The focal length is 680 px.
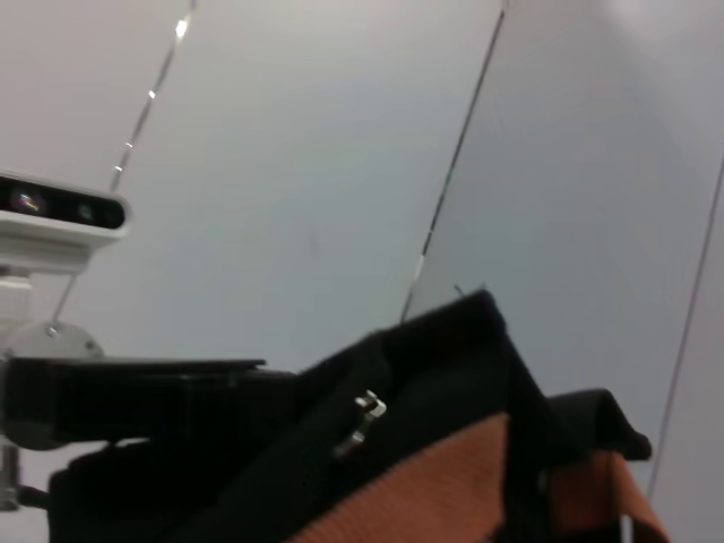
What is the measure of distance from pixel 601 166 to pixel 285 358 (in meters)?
0.390

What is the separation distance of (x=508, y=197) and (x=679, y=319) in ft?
0.778

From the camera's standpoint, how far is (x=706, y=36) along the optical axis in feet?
2.227

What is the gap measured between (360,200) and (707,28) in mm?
395

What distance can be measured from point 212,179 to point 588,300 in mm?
398

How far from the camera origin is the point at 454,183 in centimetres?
81.6

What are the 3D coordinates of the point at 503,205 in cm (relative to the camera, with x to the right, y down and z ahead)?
(14.9, -7.5, 75.8)

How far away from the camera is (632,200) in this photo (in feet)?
2.153

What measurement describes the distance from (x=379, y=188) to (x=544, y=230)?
7.92 inches

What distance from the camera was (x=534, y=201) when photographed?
73.1 centimetres

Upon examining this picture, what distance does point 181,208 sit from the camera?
0.706 metres

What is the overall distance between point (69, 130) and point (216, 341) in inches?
9.86

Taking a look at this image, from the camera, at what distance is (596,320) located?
634mm

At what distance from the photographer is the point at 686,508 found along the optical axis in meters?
0.528

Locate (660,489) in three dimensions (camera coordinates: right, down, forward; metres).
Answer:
(0.229, 0.170, 0.545)

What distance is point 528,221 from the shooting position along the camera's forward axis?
728 mm

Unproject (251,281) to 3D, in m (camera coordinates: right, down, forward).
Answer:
(-0.127, 0.009, 0.740)

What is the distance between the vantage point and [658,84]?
2.261 ft
